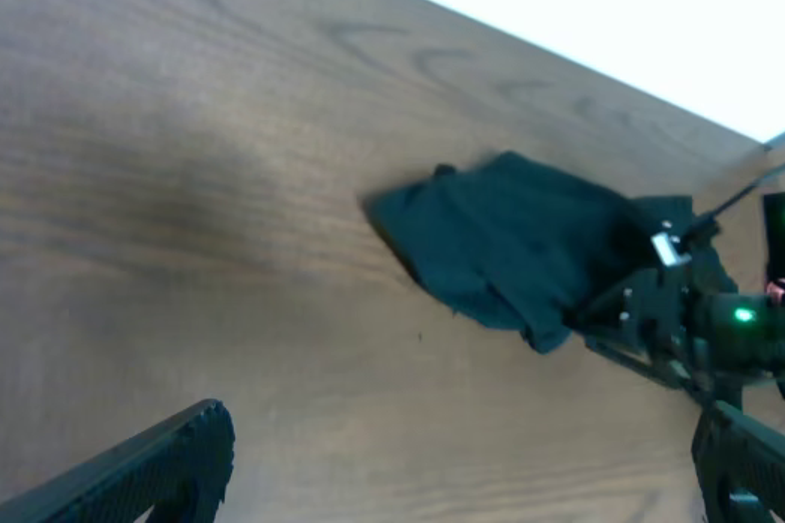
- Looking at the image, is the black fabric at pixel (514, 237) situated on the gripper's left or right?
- right
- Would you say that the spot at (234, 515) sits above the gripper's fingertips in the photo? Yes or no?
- no
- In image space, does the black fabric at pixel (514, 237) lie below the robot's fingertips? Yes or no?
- no
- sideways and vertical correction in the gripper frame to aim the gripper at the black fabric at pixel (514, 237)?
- right: 4.7cm, then down: 9.0cm
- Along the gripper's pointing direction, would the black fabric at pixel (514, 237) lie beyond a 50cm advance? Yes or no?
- no
